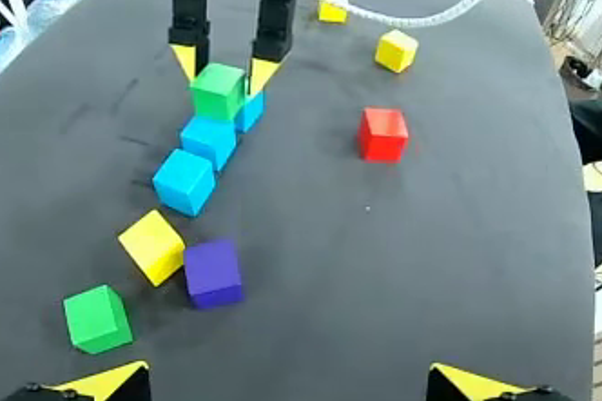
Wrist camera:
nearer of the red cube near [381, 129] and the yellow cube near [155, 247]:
The yellow cube.
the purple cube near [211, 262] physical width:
2.9 centimeters.
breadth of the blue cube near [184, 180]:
3.9 centimeters.
